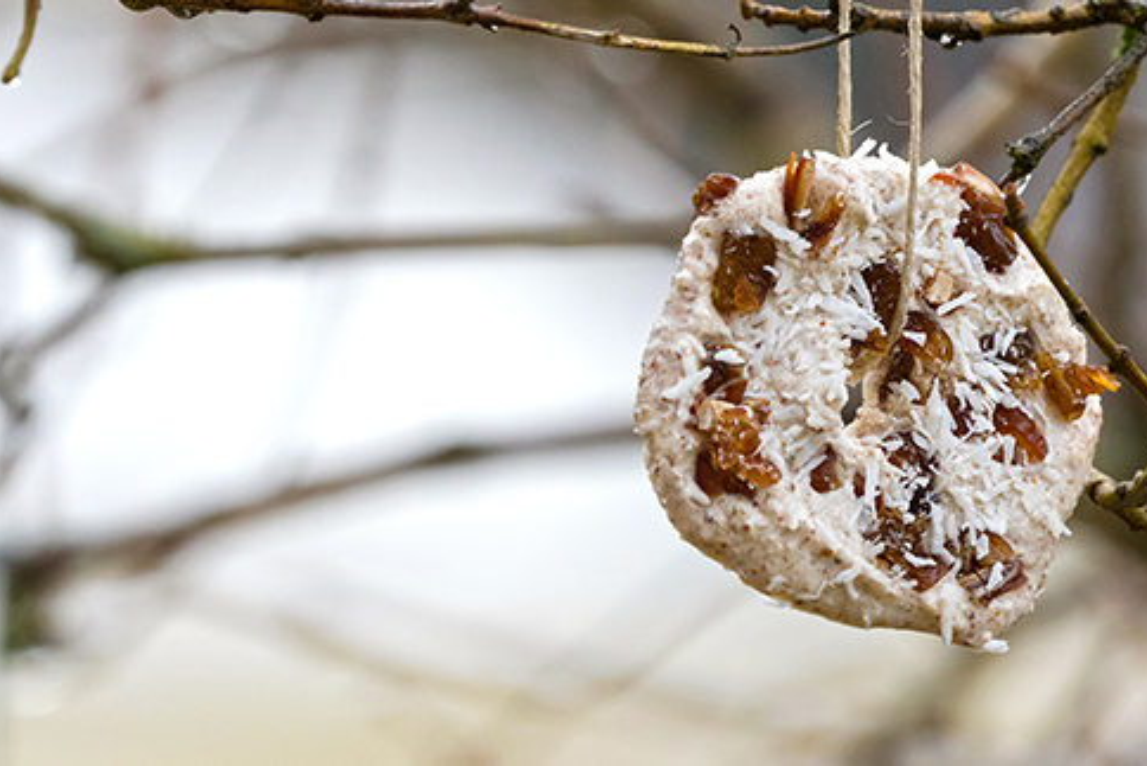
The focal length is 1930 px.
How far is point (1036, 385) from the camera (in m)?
0.30
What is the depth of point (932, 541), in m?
0.30
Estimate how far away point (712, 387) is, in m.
0.29
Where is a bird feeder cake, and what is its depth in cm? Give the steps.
Pixel: (915, 416)
Opposite edges: (745, 179), (1001, 648)
Apparent size = sqrt((1001 - 745)**2 + (648 - 179)**2) = 534 px
True size ~ 8.2 cm
Depth = focal length * true size / apparent size = 1930 * 8.2 / 534 = 29.6 cm
